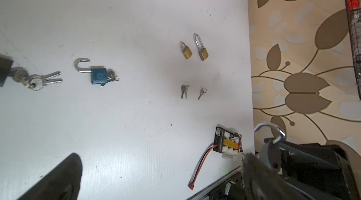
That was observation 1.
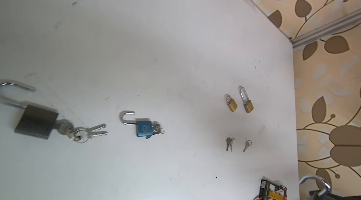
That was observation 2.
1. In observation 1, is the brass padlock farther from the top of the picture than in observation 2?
no
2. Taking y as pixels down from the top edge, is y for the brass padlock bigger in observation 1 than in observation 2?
no
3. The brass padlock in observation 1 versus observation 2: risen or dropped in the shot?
risen
